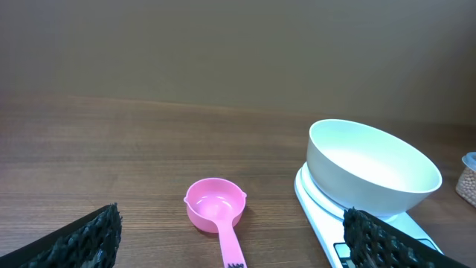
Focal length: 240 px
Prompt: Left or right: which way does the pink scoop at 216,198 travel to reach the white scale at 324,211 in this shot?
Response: Right

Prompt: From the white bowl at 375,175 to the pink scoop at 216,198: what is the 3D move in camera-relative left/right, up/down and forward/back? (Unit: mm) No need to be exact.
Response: Left: 250 mm, down: 23 mm, back: 48 mm

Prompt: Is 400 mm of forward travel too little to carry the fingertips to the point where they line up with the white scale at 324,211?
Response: No

